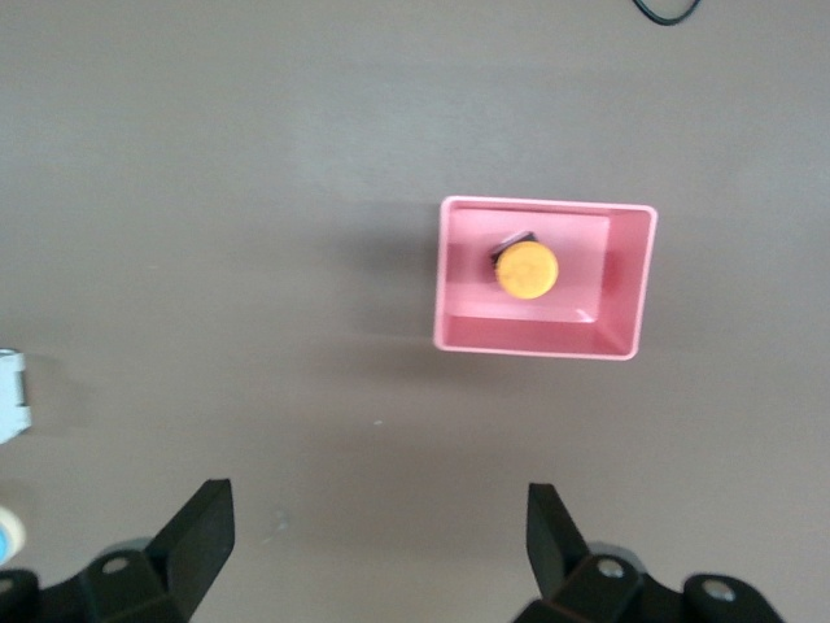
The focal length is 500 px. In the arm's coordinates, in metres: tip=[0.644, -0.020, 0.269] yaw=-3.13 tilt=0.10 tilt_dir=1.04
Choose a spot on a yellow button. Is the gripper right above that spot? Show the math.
Yellow button: pixel (527, 273)
Where the gripper would land: (418, 320)
Gap right in the image: about 0.078 m
Gap up in the image: about 0.050 m
Image right, in the arm's axes = (cos(yaw), sin(yaw)) = (cos(-3.13), sin(-3.13)) = (-1.000, -0.012)
Image up, in the arm's axes = (-sin(yaw), cos(yaw)) = (0.012, -1.000)
Move = gap right * image right + gap up * image up = 0.078 * (-1.000, -0.012) + 0.050 * (0.012, -1.000) = (-0.077, -0.051) m
Target = tip + move = (0.644, -0.020) + (-0.077, -0.051) = (0.567, -0.071) m
Length of the move = sqrt((-0.077)^2 + (-0.051)^2) = 0.092 m
Lined up (within 0.02 m)? 0.092 >= 0.02, so no
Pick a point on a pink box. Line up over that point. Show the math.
Pink box: pixel (623, 279)
Where the gripper would land: (418, 320)
Gap right in the image: about 0.157 m
Gap up in the image: about 0.039 m
Image right, in the arm's axes = (cos(yaw), sin(yaw)) = (cos(-3.13), sin(-3.13)) = (-1.000, -0.012)
Image up, in the arm's axes = (-sin(yaw), cos(yaw)) = (0.012, -1.000)
Move = gap right * image right + gap up * image up = 0.157 * (-1.000, -0.012) + 0.039 * (0.012, -1.000) = (-0.157, -0.041) m
Target = tip + move = (0.644, -0.020) + (-0.157, -0.041) = (0.487, -0.061) m
Length of the move = sqrt((-0.157)^2 + (-0.041)^2) = 0.162 m
Lined up already (within 0.02 m)? 0.162 >= 0.02, so no
